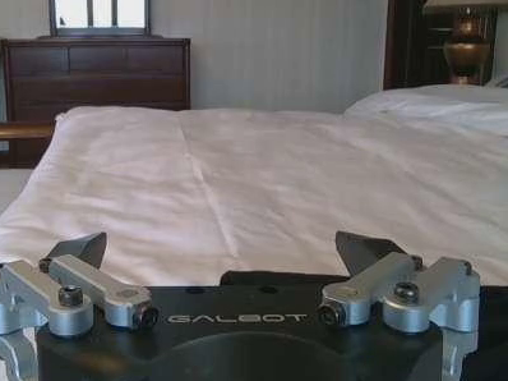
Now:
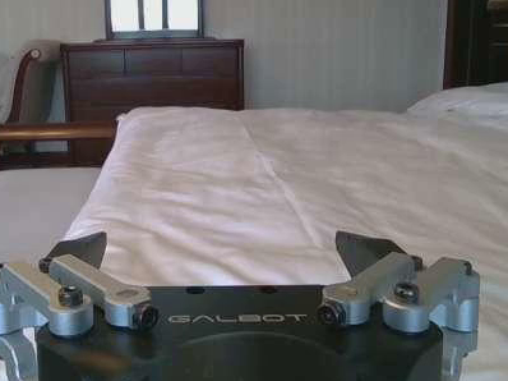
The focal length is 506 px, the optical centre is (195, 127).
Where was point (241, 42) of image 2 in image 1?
[188, 41]
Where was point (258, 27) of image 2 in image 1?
[204, 26]
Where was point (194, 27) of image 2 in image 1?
[142, 25]
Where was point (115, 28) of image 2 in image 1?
[60, 25]
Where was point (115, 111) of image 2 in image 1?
[55, 111]
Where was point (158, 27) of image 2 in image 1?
[107, 24]
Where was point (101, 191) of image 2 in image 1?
[25, 196]
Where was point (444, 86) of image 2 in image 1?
[384, 86]
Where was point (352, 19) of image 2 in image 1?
[298, 21]
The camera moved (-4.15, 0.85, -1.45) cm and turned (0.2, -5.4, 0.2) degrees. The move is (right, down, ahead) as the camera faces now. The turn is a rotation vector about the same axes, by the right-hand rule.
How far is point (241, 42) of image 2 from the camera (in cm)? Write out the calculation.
Match in image 1: (188, 41)
Lens distortion: small
Without the rotation = (188, 41) rotated by (-0.2, 5.4, -0.2) degrees = (235, 42)
Shift in x = 235 - 241 = -6 px, too small to triangulate
Depth by eye ~ 319.1 cm
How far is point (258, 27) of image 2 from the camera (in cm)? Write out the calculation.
Match in image 1: (204, 26)
Lens distortion: small
Without the rotation = (204, 26) rotated by (-0.2, 5.4, -0.2) degrees = (252, 27)
Shift in x = 252 - 258 = -6 px, too small to triangulate
Depth by eye ~ 364.3 cm
